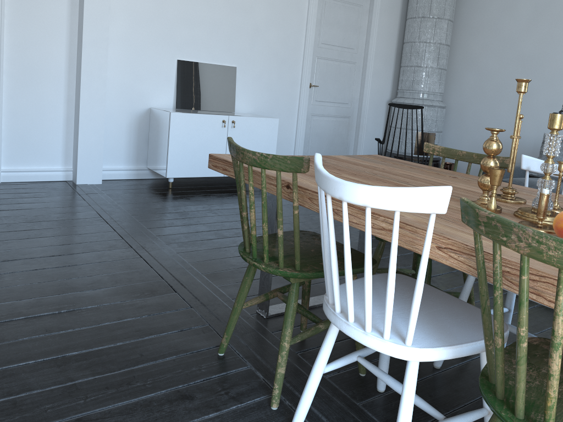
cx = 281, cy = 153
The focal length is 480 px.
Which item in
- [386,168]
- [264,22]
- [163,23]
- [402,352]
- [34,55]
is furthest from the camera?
[264,22]

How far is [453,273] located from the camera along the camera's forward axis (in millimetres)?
2994

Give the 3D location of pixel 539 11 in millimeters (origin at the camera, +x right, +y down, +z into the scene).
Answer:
(2997, -1647, 5633)

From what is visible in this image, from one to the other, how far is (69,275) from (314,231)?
1.78 m

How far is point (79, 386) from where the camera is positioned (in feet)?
5.16

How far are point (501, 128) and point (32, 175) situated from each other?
526 centimetres

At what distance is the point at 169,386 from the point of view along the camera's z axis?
5.30 ft

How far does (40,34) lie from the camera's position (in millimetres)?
4235

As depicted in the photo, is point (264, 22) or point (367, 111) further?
point (367, 111)

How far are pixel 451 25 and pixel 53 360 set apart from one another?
19.9ft

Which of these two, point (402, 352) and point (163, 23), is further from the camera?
point (163, 23)

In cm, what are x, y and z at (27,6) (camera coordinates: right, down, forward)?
(-218, -126, 415)

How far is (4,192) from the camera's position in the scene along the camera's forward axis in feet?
12.9

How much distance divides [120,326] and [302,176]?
3.25 feet

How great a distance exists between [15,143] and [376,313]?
397cm

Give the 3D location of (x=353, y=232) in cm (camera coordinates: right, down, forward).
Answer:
(55, 60, 368)

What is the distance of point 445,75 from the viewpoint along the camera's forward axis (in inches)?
253

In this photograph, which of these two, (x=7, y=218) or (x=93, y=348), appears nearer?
(x=93, y=348)

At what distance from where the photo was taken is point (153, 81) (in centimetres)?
487

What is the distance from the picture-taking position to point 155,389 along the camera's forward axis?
1.59 metres

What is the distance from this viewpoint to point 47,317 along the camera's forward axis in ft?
6.54

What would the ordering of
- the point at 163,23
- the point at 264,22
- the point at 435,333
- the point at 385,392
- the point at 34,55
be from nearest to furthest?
the point at 435,333, the point at 385,392, the point at 34,55, the point at 163,23, the point at 264,22

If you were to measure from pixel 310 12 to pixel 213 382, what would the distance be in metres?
4.84
